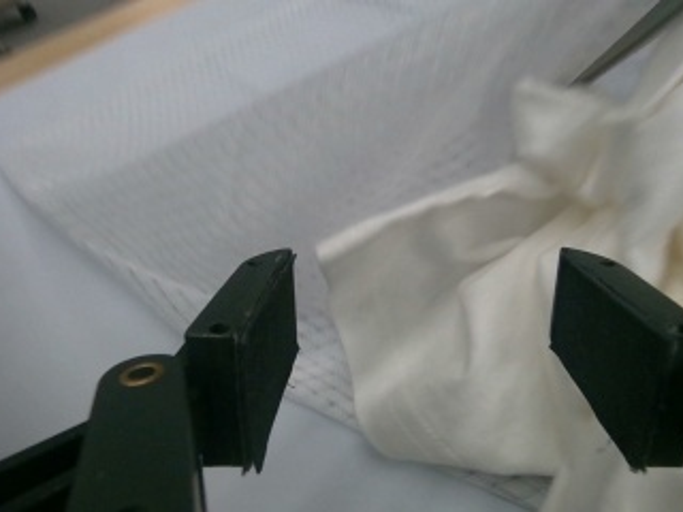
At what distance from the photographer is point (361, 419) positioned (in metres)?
0.149

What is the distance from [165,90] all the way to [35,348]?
6.79 inches

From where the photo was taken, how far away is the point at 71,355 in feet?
0.638

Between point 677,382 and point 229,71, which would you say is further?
point 229,71

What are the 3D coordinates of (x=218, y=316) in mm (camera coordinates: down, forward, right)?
(10, 74, -19)

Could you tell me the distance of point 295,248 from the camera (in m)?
0.209

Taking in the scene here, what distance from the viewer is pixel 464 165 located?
224mm

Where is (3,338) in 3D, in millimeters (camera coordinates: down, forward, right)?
(35, 205, -142)

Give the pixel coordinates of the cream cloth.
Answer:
(479, 361)

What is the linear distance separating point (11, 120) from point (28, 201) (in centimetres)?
8.4

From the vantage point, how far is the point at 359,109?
0.853 feet

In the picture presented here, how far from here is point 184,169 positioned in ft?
0.821

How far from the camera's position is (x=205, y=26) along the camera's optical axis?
1.114ft

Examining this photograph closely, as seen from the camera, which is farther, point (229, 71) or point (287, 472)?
point (229, 71)

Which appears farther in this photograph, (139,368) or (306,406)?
(306,406)

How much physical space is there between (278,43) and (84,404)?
243mm

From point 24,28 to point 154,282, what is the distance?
6.102ft

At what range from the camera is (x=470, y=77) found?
26.2 cm
